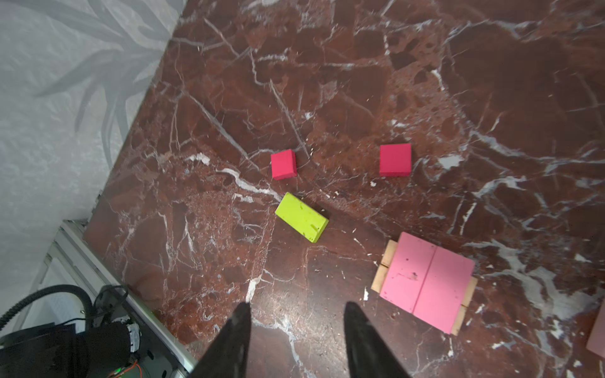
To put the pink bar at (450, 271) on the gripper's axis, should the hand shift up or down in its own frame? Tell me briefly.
It's down in the gripper's frame.
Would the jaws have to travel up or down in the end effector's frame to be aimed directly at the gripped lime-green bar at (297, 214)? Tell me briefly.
Go down.
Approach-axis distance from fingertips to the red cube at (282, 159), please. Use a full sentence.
The along-axis distance from the fingertips to the red cube at (282, 159) works out to 204 mm.
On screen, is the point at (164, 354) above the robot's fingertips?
No.
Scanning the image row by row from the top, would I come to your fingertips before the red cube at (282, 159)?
No.
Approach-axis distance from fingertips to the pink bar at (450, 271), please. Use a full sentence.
The along-axis distance from the fingertips to the pink bar at (450, 271) works out to 70 mm.
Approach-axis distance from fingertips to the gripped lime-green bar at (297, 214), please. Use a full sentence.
The along-axis distance from the fingertips to the gripped lime-green bar at (297, 214) works out to 155 mm.
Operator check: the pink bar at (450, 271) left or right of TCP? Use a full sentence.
Aligning the TCP with the pink bar at (450, 271) requires a shift to the right.
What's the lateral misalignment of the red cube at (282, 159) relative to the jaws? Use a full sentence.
Taken left-right from the claw, the red cube at (282, 159) is located 13 mm left.
